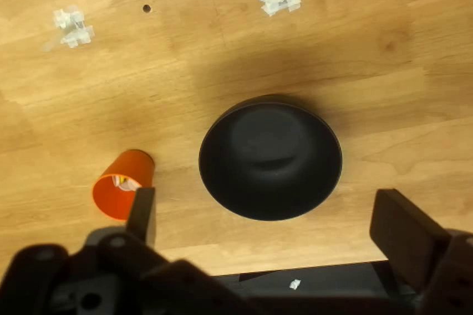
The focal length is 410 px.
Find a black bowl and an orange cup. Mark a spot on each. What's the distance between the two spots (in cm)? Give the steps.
Black bowl: at (270, 161), depth ≈ 56.0 cm
Orange cup: at (133, 166), depth ≈ 54.0 cm
Offset across the image ≈ 18.6 cm
Depth offset = 56.0 - 54.0 = 2.0 cm
Distance = sqrt(offset across the image^2 + depth offset^2) = sqrt(18.6^2 + 2.0^2) = 18.7 cm
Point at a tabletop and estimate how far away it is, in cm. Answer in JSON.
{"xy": [7, 86], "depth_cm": 57.0}
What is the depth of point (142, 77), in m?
0.532
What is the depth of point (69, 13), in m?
0.504
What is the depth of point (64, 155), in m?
0.616
